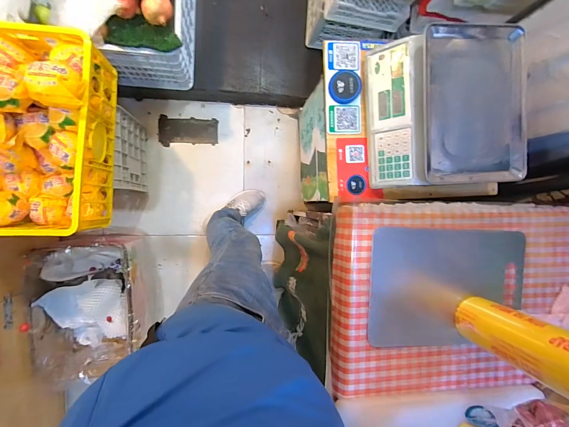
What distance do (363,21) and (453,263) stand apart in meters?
0.96

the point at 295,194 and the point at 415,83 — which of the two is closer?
the point at 415,83

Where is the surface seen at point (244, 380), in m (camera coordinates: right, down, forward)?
(-0.047, 0.193, 0.344)

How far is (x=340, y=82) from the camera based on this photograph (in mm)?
732

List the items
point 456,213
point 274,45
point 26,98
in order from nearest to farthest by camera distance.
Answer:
point 456,213 < point 26,98 < point 274,45

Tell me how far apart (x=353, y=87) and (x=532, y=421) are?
0.68 m

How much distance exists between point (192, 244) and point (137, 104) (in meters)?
0.67

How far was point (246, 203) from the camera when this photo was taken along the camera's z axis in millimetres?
1358

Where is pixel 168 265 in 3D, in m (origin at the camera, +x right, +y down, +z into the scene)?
(-0.544, 0.244, 1.402)

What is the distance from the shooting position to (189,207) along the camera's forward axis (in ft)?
4.60

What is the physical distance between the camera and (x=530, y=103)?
794mm

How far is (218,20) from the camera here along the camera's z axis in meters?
1.27

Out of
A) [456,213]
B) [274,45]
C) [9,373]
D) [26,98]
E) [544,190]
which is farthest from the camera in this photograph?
[274,45]

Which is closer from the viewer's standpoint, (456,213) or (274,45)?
(456,213)

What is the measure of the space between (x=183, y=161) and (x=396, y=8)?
3.445 ft

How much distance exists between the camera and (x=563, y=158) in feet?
2.69

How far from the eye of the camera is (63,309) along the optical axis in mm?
1183

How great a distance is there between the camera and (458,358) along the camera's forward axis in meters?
0.64

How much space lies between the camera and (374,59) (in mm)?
708

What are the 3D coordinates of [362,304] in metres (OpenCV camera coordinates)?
(0.156, 0.182, 0.595)

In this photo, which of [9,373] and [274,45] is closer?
[9,373]

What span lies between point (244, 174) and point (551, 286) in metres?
1.15

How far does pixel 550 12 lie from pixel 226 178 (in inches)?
46.84
